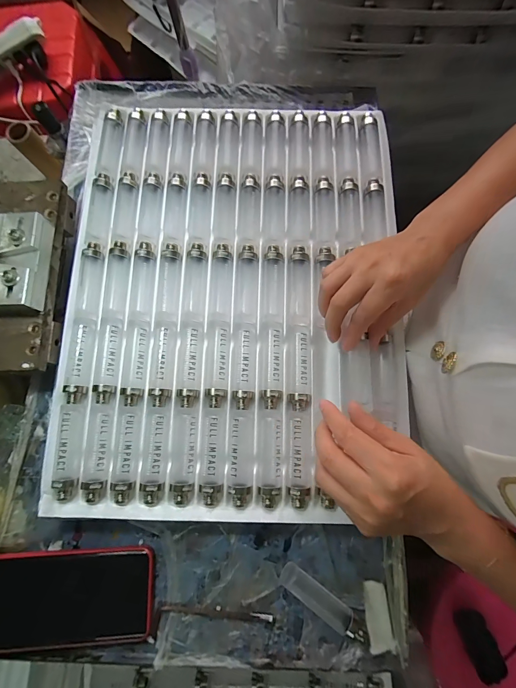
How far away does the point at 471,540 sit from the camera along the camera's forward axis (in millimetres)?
223

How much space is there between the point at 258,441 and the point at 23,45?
2.997 ft

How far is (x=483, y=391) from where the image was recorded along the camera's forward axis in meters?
0.225

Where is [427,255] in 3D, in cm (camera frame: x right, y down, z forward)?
(14.1, -7.4, 26.2)

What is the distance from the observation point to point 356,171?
1.153ft

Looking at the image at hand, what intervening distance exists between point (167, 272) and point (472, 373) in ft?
0.939

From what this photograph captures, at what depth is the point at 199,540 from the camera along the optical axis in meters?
0.310

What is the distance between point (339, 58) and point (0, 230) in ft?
1.623

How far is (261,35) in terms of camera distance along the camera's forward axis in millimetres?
431

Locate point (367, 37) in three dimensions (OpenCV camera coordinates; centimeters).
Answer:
(15.1, -42.4, 43.7)

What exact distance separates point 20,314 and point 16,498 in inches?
7.25

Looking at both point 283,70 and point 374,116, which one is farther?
point 283,70

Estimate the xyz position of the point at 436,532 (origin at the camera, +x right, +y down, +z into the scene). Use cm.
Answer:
(12.7, 13.4, 22.3)

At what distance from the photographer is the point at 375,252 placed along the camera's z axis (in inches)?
10.50

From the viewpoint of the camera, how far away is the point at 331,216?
346mm

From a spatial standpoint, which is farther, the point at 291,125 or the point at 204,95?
the point at 204,95

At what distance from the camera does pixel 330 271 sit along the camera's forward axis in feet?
0.921

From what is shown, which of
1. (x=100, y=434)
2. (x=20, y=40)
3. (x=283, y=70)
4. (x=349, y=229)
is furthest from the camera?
(x=20, y=40)

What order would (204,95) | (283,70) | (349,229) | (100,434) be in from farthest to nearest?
(283,70) → (204,95) → (349,229) → (100,434)

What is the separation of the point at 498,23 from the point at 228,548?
712mm

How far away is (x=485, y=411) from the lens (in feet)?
0.723

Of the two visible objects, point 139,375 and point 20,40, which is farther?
point 20,40

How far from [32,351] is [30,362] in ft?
0.034
